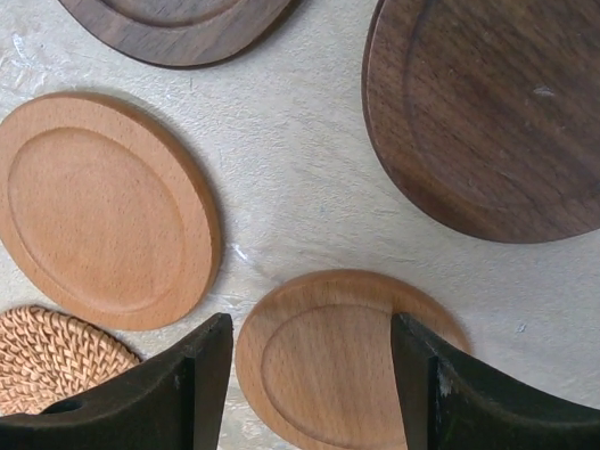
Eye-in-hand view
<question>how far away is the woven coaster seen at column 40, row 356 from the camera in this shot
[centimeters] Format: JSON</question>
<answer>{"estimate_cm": 19.9}</answer>
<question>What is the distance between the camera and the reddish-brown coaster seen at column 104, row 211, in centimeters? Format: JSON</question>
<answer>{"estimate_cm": 15.6}</answer>
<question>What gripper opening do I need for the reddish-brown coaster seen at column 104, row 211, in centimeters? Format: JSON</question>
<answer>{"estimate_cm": 8.8}</answer>
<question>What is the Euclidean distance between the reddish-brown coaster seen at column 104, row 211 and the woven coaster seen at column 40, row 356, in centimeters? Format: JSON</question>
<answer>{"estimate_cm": 8.8}</answer>
